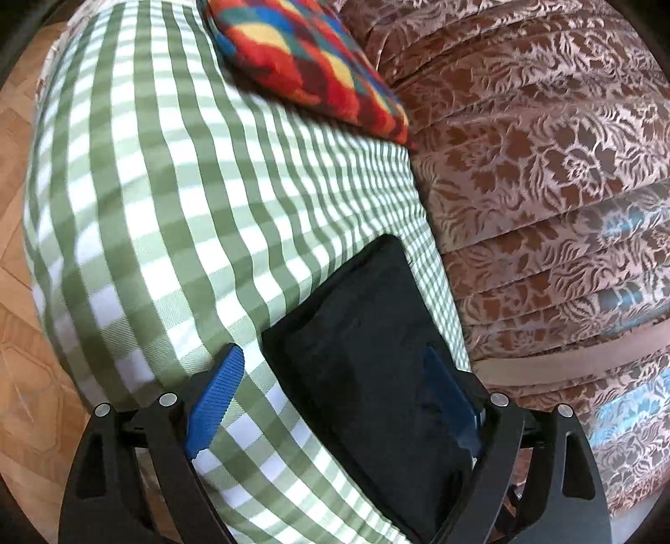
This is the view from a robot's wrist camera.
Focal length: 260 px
Prompt: If you measured straight from the point at pixel x=369, y=335 to the green checked bed sheet at pixel x=168, y=210 with a ruler, what would you get?
Response: The straight-line distance between the point at pixel x=369, y=335 and the green checked bed sheet at pixel x=168, y=210 is 16.6 cm.

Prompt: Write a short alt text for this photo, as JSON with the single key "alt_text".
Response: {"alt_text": "A gripper with blue pads above a folded black cloth on a green-and-white checked surface, beside shiny brown floral fabric"}

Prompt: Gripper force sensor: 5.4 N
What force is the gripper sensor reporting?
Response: 5.4 N

Prompt: Nearer to camera: the green checked bed sheet at pixel x=168, y=210, or the point at pixel x=369, y=335?
Response: The nearer to the camera, of the green checked bed sheet at pixel x=168, y=210 and the point at pixel x=369, y=335, is the green checked bed sheet.

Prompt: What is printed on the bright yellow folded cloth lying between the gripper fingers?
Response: The folded cloth between the gripper fingers is black, not yellow, and it looks plain with no print.

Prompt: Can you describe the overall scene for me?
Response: A black gripper with blue pads reaches over a surface covered in green-and-white checked fabric, where a folded black cloth lies. A red, blue and yellow plaid item rests near the top, and shiny brown fabric with a floral pattern is gathered on the right. A wood-patterned floor shows on the left.

